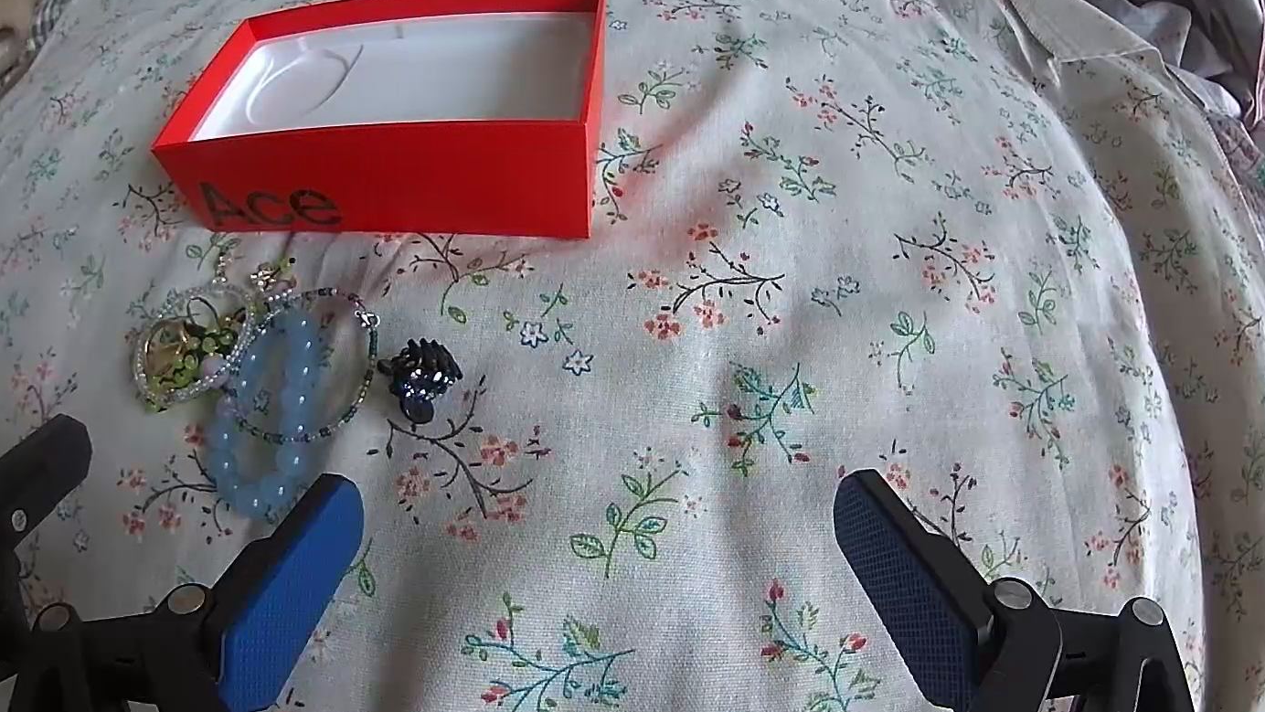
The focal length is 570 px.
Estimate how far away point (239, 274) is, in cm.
20.4
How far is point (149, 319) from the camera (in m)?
0.189
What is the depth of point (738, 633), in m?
0.141
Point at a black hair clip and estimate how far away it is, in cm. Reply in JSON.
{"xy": [423, 372], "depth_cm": 16.6}
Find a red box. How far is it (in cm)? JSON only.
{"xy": [463, 128], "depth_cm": 16.1}
